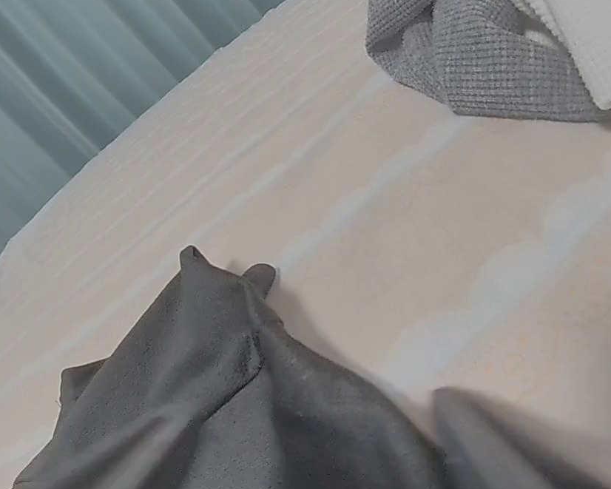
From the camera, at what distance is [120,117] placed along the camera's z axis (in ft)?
4.054

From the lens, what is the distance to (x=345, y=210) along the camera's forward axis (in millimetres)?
163

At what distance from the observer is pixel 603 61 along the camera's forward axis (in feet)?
0.302

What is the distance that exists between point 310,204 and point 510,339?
0.113 meters

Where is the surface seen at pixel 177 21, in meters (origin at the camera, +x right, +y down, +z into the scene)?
(-0.422, -0.717, 1.085)

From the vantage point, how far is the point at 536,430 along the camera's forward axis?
72 mm

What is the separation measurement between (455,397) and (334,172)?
0.131m

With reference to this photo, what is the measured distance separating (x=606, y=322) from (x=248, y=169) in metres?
0.221

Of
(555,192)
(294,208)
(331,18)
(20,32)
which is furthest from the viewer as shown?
(20,32)

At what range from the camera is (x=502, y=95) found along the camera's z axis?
0.130 m

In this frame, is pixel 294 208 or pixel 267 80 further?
pixel 267 80

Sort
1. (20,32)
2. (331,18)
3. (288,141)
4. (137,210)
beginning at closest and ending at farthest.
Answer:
(288,141)
(137,210)
(331,18)
(20,32)

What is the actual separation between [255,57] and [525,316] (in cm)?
54.3

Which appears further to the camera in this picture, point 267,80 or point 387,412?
point 267,80

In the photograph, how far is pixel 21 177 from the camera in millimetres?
1295

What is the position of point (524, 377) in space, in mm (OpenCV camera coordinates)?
(52, 33, 82)

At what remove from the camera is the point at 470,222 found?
0.120 m

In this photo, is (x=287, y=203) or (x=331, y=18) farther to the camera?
(x=331, y=18)

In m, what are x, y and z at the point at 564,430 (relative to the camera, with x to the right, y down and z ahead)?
(0.056, 0.041, 0.070)

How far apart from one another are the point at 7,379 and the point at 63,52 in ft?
4.023

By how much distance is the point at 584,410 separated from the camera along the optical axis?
0.228 ft

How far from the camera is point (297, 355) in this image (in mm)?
98

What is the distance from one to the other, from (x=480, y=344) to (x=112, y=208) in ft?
1.424
